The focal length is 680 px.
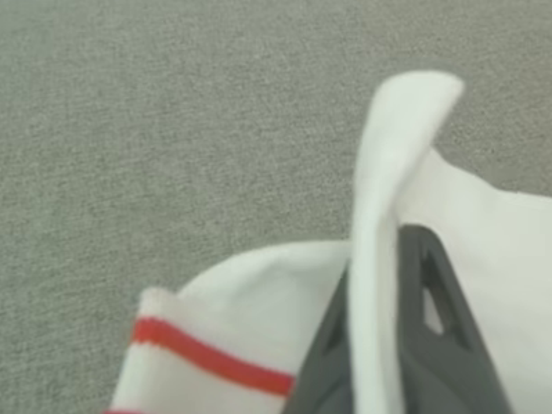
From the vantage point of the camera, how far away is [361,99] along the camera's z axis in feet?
0.76

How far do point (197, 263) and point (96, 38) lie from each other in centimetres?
13.4

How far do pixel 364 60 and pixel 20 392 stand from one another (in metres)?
0.16

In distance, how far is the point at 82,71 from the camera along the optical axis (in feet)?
0.84

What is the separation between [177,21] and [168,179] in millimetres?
103

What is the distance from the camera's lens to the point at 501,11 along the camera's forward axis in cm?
27.4

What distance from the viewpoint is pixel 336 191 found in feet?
0.65

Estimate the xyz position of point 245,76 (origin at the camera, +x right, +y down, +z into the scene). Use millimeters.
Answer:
(-10, -46, 246)

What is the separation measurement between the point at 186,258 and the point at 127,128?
2.47 inches

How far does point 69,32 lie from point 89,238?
4.88 inches

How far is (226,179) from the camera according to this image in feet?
0.68

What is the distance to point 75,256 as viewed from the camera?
0.622ft

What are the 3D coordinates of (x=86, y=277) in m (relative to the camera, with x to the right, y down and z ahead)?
(-0.048, 0.019, 0.183)

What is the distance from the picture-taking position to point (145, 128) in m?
0.23

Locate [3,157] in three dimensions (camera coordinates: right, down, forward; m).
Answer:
(-0.083, -0.015, 0.223)

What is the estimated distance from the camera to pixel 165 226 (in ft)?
0.64

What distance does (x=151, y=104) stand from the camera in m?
0.24
